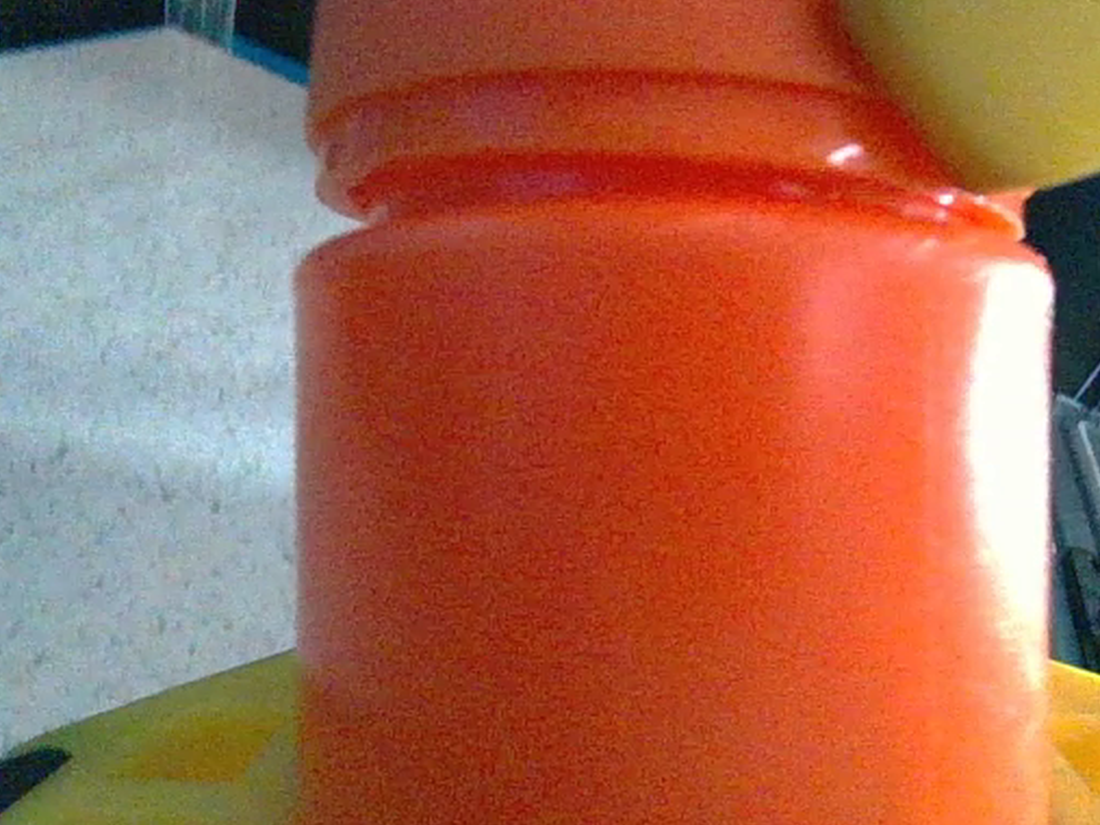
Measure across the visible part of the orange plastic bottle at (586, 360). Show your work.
Real size: about 4.9 cm
Edge pixels: (300, 360), (1044, 360)
Apparent size = 1044 - 300 = 744 px
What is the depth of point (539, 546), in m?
0.046
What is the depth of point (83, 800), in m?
0.056
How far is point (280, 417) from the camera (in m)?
0.372
